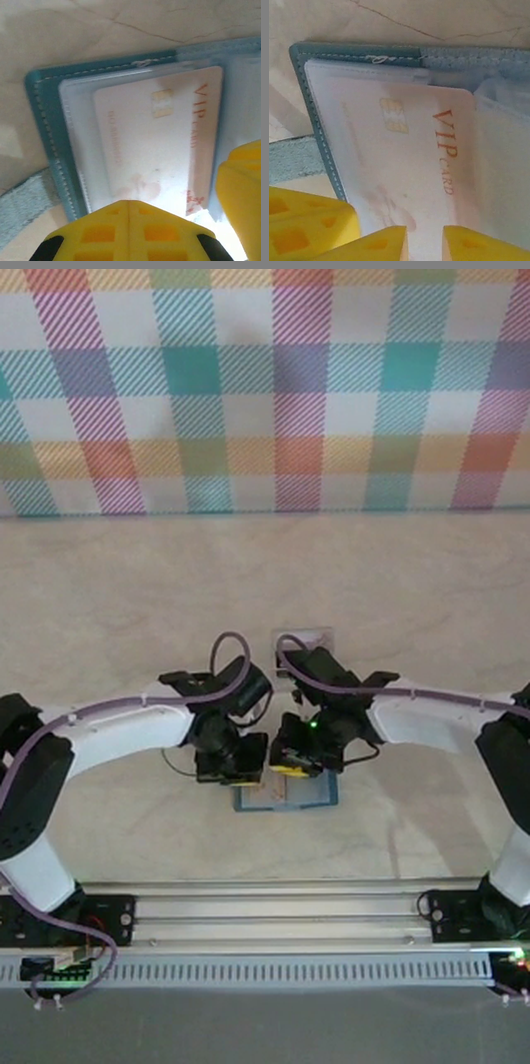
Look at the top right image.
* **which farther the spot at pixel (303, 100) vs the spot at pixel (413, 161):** the spot at pixel (303, 100)
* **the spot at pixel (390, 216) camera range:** 0.136m
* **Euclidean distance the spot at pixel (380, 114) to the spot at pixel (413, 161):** 0.018m
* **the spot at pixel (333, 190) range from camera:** 0.171m
